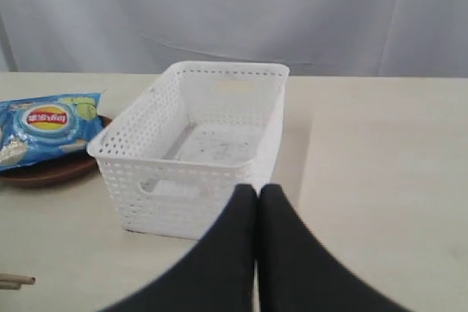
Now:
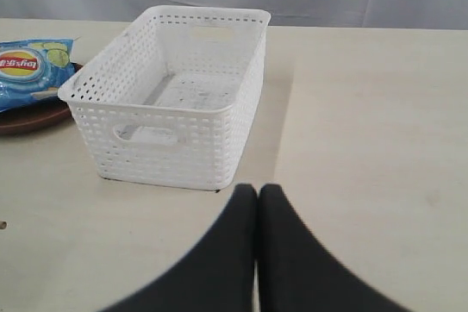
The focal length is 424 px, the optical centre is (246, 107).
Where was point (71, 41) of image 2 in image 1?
[98, 95]
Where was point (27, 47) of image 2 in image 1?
[57, 102]
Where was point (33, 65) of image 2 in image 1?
[62, 119]
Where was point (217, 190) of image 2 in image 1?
hidden
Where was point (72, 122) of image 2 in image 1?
[98, 175]
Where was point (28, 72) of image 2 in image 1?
[58, 126]
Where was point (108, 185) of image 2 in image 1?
[131, 238]
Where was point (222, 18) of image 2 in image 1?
[243, 72]
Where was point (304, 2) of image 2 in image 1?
[320, 51]
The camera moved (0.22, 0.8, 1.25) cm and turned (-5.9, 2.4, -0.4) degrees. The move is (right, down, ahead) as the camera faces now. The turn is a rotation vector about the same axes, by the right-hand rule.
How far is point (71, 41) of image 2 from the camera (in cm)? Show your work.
In image 1: (98, 95)
Lens distortion: small
Without the rotation = (98, 95) rotated by (5.9, -2.4, 0.4) degrees = (77, 49)
Parallax in y = 49 - 41 = 8 px, too small to triangulate
Depth: about 55.3 cm
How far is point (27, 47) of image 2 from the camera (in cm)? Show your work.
In image 1: (57, 102)
Lens distortion: small
Without the rotation = (57, 102) rotated by (5.9, -2.4, 0.4) degrees = (34, 56)
Parallax in y = 56 - 47 = 9 px, too small to triangulate
Depth: about 50.3 cm
